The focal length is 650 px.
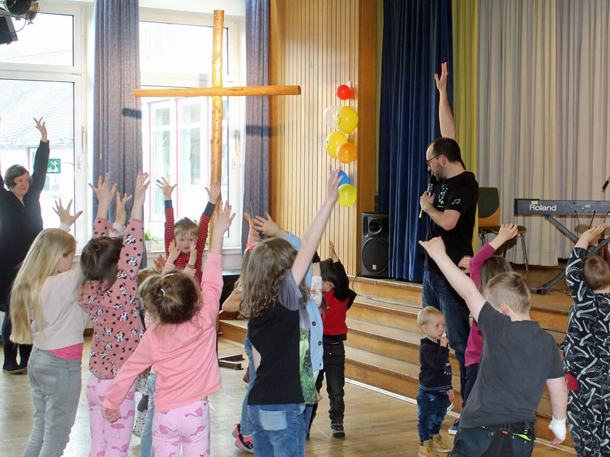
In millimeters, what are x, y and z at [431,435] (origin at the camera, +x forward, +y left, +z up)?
(3511, -680, -1113)

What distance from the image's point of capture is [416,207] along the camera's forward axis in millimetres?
5765

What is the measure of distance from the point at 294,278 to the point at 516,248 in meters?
5.30

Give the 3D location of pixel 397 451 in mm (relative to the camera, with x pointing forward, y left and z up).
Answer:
(3566, -504, -1218)

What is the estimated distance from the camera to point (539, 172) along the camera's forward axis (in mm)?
6899

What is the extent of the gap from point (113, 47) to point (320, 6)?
214 cm

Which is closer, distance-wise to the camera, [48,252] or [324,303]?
[48,252]

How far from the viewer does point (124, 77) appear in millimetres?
6723

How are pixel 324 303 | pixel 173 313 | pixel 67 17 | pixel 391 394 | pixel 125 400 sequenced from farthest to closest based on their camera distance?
pixel 67 17 > pixel 391 394 > pixel 324 303 > pixel 125 400 > pixel 173 313

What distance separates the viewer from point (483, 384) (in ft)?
6.84

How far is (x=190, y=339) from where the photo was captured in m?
2.26

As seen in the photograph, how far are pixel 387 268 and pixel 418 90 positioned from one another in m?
1.63

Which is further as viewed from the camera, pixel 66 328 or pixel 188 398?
pixel 66 328

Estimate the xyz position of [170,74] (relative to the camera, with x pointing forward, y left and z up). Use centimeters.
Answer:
(725, 149, 170)

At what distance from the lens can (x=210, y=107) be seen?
746 centimetres

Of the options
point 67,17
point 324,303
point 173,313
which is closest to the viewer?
point 173,313

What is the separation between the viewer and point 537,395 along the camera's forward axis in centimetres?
204

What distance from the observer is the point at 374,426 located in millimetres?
3984

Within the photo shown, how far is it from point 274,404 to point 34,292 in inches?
44.2

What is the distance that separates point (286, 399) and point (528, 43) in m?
5.81

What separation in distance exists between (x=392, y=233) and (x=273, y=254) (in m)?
3.83

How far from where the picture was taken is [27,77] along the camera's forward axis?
21.9 ft

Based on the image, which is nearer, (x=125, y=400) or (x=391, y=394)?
(x=125, y=400)
